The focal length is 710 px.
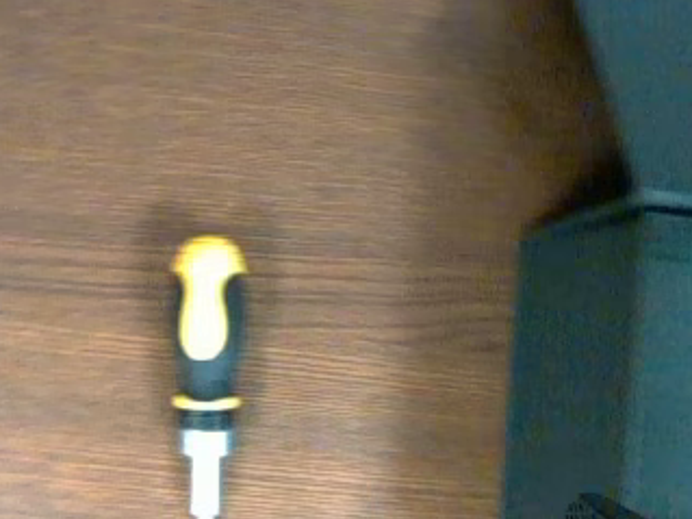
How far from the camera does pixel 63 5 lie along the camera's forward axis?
0.290m

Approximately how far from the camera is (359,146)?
1.025ft

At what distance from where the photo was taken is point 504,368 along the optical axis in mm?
317

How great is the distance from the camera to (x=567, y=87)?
13.25 inches

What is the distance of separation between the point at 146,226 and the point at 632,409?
19.0 cm

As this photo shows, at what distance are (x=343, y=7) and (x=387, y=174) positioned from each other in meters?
0.076

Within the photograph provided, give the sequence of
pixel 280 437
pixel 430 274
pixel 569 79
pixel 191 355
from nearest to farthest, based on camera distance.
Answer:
pixel 191 355 < pixel 280 437 < pixel 430 274 < pixel 569 79

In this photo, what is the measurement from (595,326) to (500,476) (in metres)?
0.087

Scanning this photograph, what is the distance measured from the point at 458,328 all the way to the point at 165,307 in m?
0.126

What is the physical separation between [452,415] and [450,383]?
14 mm

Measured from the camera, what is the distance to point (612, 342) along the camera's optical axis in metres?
0.252

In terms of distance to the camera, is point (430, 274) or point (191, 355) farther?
point (430, 274)

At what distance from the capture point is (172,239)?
0.290 meters

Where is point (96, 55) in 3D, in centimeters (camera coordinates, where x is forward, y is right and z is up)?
(29.1, -10.6, 8.7)

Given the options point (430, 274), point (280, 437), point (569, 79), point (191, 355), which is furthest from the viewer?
point (569, 79)

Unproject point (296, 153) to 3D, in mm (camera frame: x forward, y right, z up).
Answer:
(306, -22, 46)

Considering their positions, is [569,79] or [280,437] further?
[569,79]

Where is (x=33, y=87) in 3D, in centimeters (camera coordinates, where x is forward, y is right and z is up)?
(28.4, -13.2, 7.3)

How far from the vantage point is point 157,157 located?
292 mm

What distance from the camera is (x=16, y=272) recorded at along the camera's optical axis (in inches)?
10.80

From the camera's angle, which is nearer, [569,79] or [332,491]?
[332,491]

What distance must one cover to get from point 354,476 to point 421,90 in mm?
169

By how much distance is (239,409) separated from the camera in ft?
0.949
